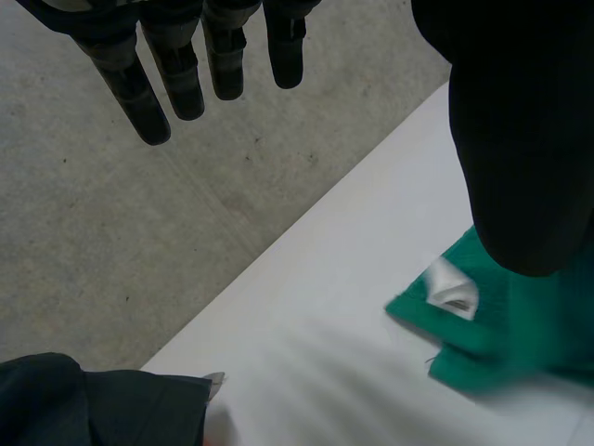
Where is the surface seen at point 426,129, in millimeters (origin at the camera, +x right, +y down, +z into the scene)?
(240, -180, 679)

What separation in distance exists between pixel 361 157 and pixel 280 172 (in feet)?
0.65

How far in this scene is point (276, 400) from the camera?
320 millimetres

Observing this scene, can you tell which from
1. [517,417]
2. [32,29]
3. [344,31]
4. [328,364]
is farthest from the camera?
[344,31]

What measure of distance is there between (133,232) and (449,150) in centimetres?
50.4

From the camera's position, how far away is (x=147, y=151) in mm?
589

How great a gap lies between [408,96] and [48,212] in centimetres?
75.7

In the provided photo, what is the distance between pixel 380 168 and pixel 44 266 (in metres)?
0.56

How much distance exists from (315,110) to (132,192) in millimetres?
381

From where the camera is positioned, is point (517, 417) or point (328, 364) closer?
point (517, 417)

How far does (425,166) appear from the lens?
0.54m

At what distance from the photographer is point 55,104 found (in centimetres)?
52.9

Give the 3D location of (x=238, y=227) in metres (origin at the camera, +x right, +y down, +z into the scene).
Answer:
(-0.107, 0.002, 0.665)

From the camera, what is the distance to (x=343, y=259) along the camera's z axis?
457mm

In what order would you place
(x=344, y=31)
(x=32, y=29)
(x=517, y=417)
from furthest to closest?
1. (x=344, y=31)
2. (x=32, y=29)
3. (x=517, y=417)

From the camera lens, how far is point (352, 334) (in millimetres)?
333

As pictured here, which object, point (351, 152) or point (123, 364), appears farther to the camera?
point (351, 152)

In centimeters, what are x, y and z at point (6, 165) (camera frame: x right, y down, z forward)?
(-40.7, -8.4, 50.4)

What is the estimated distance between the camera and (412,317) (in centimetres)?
29.7

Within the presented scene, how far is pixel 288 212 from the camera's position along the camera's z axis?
710 mm

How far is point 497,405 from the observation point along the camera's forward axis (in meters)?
0.21

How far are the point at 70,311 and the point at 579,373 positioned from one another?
606 mm

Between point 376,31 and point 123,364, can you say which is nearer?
point 123,364
